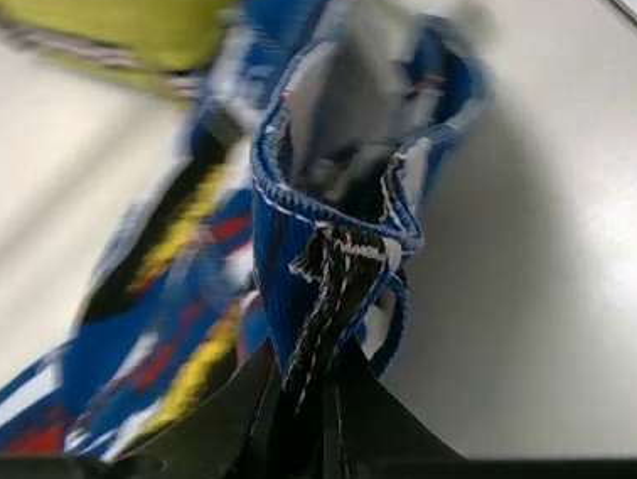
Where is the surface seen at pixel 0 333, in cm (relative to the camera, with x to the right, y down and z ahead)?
(-19.7, 5.8, 41.5)

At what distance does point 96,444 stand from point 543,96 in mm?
245

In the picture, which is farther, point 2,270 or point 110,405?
point 2,270

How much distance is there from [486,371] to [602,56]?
13.4 centimetres

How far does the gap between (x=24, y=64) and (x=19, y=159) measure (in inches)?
3.07

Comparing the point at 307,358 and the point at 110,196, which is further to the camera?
the point at 110,196

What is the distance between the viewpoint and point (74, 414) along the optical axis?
0.320 meters

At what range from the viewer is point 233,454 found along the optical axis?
0.248 ft

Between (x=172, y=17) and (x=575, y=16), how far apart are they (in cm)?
17.7

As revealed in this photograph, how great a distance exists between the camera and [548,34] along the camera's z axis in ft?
0.914

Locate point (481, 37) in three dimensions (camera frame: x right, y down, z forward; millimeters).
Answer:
(72, -89, 295)

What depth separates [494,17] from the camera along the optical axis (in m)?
0.293

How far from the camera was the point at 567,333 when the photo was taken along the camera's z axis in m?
0.243

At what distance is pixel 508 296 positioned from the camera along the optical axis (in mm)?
258

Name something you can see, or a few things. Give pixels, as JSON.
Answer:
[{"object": "trousers", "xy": [334, 177]}]

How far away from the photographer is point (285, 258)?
0.347 feet

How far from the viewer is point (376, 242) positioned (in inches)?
4.20

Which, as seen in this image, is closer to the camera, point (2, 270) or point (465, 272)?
point (465, 272)
